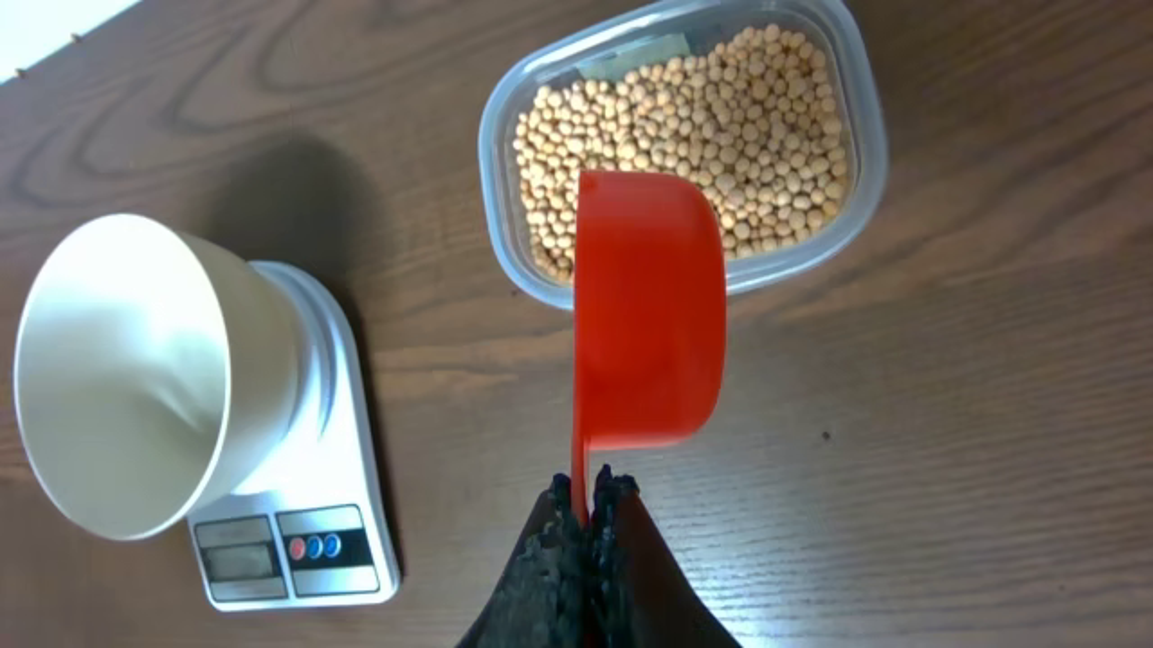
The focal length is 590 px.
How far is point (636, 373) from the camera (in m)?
0.097
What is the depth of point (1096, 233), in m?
0.240
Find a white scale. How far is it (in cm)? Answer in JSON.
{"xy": [290, 539], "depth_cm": 36.2}
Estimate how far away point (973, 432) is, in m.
0.254
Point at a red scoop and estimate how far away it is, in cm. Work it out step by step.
Pixel: (651, 260)
Edge pixels: (575, 346), (723, 348)
Size in pixels = sqrt((723 - 575)**2 + (348 - 346)**2) = 148 px
Physical size ~ 2.6 cm
Depth = focal length * physical size / size in pixels = 590 * 2.6 / 148 = 10.4 cm
